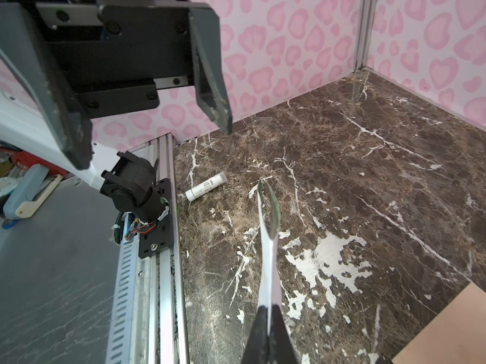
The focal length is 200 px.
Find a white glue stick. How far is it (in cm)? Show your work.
Position in the image: (217, 180)
Endpoints: (186, 197), (225, 176)
Size in pixels = sqrt((225 - 186)^2 + (197 - 176)^2) = 44 px
Real size: about 10.0 cm
Depth = focal length * real size / size in pixels = 200 * 10.0 / 44 = 45.5 cm
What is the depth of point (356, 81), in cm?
67.4
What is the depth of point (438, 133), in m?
0.473
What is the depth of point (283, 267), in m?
0.358
